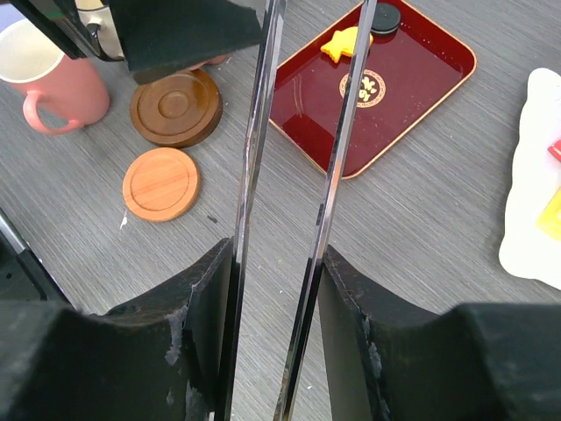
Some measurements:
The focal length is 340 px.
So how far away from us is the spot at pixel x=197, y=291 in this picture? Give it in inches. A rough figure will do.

It's about 3 inches away.

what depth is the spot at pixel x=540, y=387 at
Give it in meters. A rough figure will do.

It's roughly 0.03 meters from the lens.

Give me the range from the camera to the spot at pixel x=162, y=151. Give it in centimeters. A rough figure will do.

I'd estimate 40 centimeters.

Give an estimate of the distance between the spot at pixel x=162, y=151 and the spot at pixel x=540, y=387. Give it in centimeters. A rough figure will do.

Estimated: 41 centimeters.

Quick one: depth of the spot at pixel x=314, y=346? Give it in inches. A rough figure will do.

Somewhere near 13 inches.

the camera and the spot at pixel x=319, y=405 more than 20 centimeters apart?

Yes.

